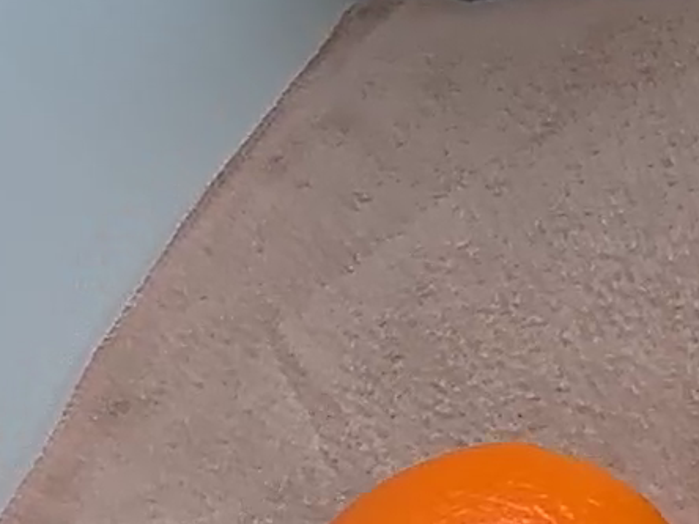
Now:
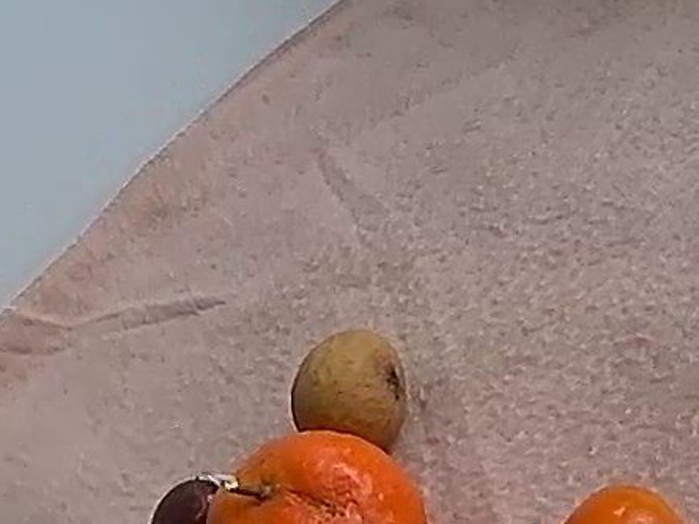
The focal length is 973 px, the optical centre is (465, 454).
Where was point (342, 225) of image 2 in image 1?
[303, 436]
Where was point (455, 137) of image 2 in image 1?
[410, 308]
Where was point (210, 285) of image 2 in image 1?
[180, 511]
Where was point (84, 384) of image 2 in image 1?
out of view
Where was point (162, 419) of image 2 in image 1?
out of view
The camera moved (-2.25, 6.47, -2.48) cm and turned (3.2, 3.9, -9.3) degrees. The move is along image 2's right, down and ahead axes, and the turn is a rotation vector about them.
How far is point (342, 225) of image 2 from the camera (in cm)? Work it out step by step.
Match in image 1: (303, 436)
Lens distortion: small
Without the rotation = (303, 436) rotated by (-3.2, -3.9, 9.3) degrees = (235, 459)
Disparity in y = 459 − 225 = 234 px
Pixels from centre = 459 − 454 = 5 px
Depth = (focal length × move down − pixels from centre × move ahead) / disparity = (973 × 6.47 − 5 × (-2.48)) / 234 = (6295.31 − (-12.4)) / 234 = 6307.71 / 234 = 27.0 cm
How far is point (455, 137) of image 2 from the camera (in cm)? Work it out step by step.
Match in image 1: (410, 308)
Lens distortion: too large to triangulate
Depth ≈ 27.0 cm
